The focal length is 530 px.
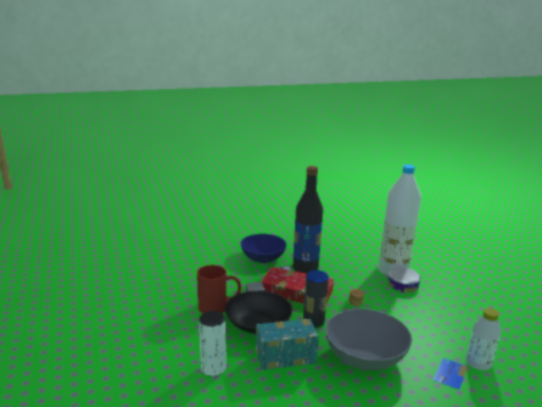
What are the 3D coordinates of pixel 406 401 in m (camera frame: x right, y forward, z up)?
(0.270, 1.038, -0.394)

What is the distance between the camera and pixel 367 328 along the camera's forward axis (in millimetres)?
1221

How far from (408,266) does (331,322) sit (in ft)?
1.350

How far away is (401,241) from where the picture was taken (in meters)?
1.452

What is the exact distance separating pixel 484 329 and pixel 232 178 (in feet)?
4.284

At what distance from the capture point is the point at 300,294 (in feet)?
4.422

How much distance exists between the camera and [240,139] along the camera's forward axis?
2737 millimetres

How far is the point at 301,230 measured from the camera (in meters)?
1.452

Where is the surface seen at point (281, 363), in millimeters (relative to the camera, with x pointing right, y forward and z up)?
(24, 1116, -342)

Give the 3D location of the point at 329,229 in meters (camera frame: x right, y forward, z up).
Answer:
(0.195, 1.772, -0.087)

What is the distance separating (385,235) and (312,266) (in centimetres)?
21.9

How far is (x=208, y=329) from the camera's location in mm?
1039

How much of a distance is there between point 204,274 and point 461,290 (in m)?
0.696

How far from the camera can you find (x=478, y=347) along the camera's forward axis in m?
1.122

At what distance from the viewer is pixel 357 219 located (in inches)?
72.94

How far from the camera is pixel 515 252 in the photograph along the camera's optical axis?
1.656 m
